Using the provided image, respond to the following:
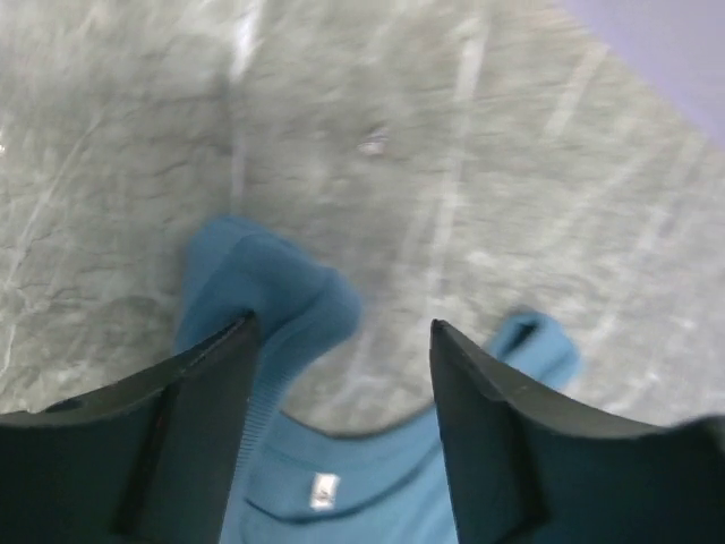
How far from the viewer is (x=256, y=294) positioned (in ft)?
0.503

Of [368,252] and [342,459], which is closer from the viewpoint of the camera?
[368,252]

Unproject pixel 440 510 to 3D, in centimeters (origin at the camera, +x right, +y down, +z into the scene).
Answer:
(4.8, 14.4, 26.9)

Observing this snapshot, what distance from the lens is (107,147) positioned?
0.129m

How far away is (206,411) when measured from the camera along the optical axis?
0.102 metres

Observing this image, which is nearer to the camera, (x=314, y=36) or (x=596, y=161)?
(x=314, y=36)

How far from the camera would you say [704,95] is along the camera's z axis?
29.2cm

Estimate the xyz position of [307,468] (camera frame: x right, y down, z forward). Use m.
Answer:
(-0.024, 0.089, 0.202)

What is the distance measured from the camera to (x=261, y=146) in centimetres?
15.4

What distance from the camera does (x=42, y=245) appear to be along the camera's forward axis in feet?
0.417

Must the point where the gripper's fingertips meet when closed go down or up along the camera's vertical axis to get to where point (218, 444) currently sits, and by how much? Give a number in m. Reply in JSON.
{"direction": "down", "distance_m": 0.025}

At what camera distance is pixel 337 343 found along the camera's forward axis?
7.36 inches

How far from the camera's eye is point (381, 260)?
0.195 meters

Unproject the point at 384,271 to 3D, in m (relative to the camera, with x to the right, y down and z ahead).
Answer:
(0.011, -0.002, 0.198)

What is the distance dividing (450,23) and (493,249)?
0.359ft

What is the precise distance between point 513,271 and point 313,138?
5.57 inches

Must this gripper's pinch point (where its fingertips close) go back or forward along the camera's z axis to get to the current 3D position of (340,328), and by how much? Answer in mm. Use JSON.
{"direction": "forward", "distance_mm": 29}

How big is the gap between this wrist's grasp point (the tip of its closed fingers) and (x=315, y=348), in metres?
0.029

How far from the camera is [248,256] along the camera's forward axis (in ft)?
0.486

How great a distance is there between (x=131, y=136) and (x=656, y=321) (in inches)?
15.93

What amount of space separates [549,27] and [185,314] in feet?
0.694

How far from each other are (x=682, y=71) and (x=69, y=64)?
32.1 cm

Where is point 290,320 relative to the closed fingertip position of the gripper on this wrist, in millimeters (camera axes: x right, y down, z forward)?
(-20, -1, 13)

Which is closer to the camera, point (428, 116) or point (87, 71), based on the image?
point (87, 71)

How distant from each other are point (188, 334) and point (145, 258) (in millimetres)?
29

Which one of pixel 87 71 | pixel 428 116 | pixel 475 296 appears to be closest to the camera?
pixel 87 71

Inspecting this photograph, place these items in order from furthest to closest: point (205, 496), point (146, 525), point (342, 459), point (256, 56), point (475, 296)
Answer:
point (475, 296), point (342, 459), point (256, 56), point (205, 496), point (146, 525)
